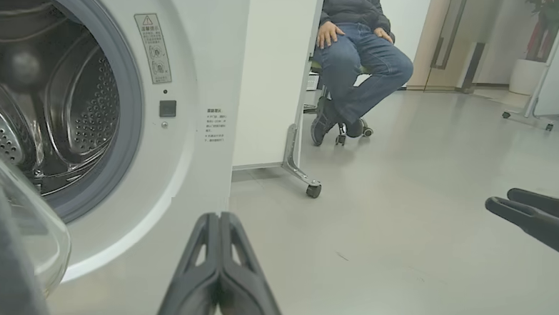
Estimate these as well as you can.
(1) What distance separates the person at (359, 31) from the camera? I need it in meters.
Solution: 1.905 meters
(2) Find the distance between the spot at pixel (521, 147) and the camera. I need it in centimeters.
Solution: 228.7 centimeters
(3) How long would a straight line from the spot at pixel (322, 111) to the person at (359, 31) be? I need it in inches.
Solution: 17.5 inches
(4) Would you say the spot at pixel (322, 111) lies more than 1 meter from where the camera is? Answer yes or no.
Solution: yes
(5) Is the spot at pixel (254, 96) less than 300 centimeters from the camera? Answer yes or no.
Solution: yes
